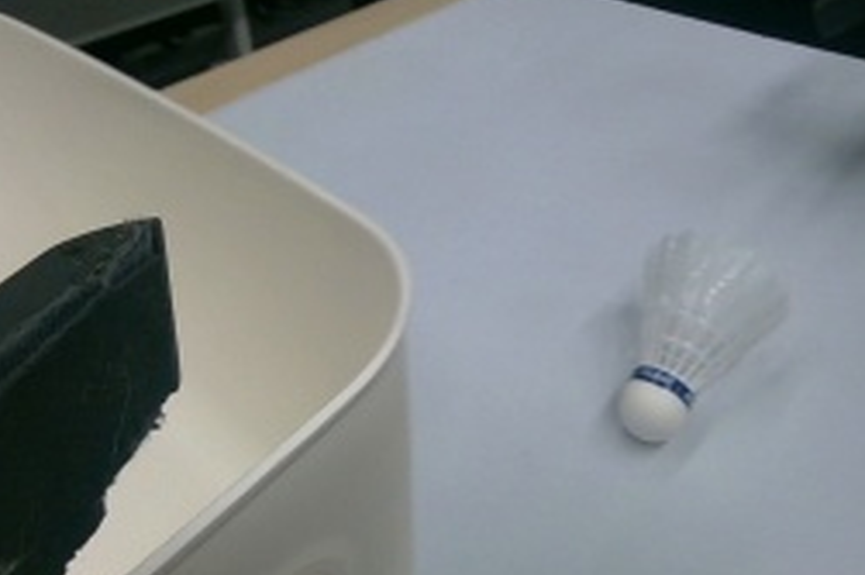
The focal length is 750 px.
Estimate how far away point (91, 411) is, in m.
0.069
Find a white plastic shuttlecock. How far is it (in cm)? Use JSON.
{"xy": [711, 297], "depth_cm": 29.8}
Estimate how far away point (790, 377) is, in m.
0.323
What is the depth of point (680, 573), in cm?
25.3
